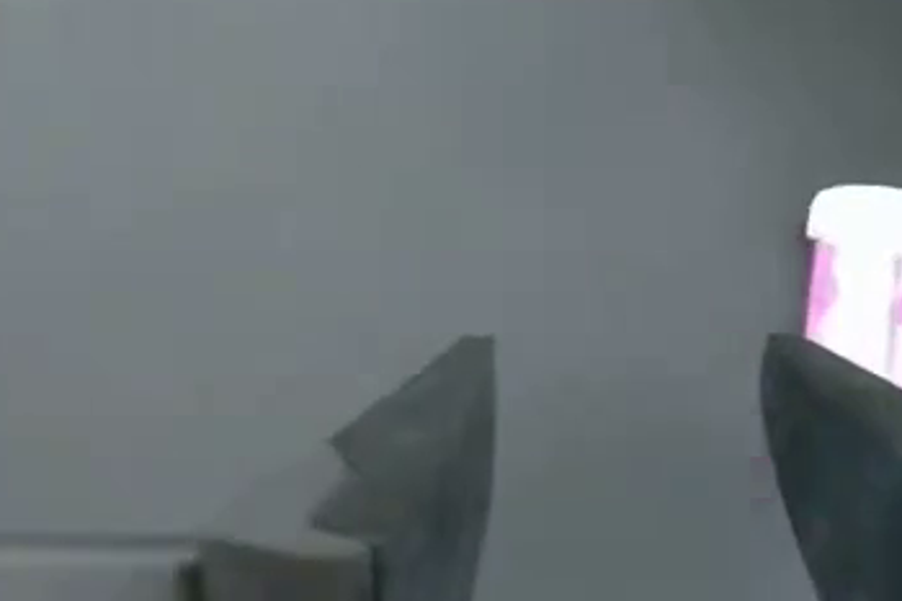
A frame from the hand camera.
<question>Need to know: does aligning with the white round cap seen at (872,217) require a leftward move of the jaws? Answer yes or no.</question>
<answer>No.</answer>
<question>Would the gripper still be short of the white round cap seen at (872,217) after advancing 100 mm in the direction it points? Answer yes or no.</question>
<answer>No.</answer>
